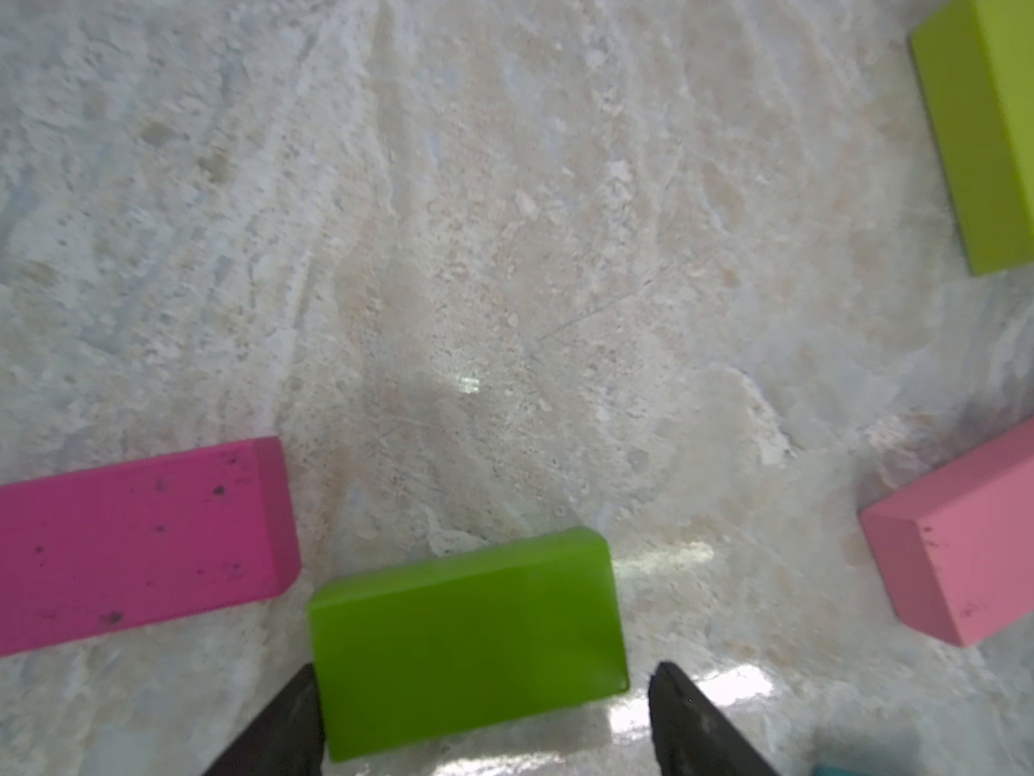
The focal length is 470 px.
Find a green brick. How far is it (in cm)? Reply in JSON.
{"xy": [453, 644], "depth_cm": 9.1}
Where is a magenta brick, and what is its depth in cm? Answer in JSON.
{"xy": [81, 554], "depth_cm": 8.5}
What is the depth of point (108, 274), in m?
0.100
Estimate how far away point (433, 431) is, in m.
0.106
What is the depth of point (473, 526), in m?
0.106
